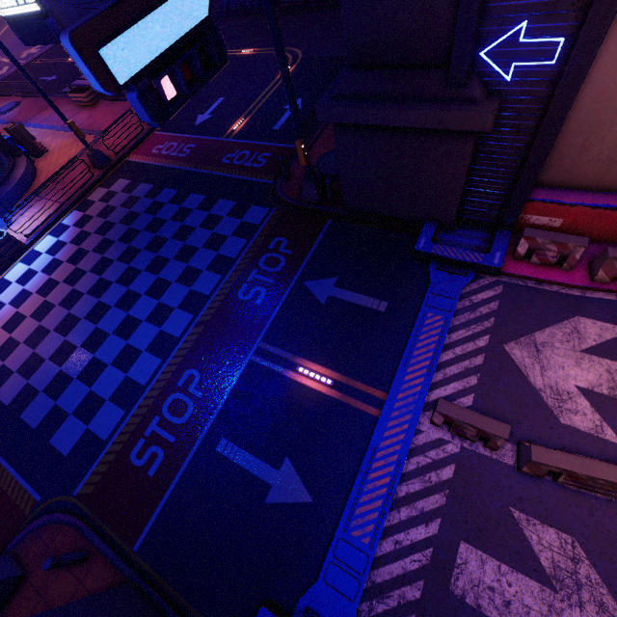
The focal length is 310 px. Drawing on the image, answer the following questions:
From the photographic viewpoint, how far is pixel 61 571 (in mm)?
7543

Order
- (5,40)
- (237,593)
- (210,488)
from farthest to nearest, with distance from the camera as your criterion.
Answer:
(5,40) > (210,488) > (237,593)

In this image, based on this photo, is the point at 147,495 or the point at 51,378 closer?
the point at 147,495

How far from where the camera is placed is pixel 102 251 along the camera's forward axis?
1400 cm

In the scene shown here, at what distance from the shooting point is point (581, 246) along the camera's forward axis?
8.08 m

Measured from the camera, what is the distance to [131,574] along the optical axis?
7.19 meters

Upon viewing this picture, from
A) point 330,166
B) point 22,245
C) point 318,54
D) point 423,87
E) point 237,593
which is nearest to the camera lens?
point 237,593

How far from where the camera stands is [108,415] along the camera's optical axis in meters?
9.67

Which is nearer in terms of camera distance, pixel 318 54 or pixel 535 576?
pixel 535 576

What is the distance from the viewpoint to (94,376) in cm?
1054

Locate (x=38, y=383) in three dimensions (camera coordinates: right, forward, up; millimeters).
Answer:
(-9574, 10922, -2645)

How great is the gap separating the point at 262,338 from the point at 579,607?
888 cm

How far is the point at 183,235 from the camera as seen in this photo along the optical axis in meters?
13.3

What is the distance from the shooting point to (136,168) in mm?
17172

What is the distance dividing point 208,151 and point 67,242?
8.33m

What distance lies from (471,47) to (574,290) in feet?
21.8

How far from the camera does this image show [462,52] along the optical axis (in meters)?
6.45

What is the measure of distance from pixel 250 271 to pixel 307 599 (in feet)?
30.2

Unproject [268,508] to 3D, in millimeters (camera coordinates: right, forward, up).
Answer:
(-965, 7441, -4825)

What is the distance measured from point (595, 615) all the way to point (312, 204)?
12750 mm

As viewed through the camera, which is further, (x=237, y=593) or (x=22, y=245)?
(x=22, y=245)

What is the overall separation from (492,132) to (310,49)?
1826 cm

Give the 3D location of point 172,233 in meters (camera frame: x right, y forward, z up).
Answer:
(-6.00, 13.56, 3.28)
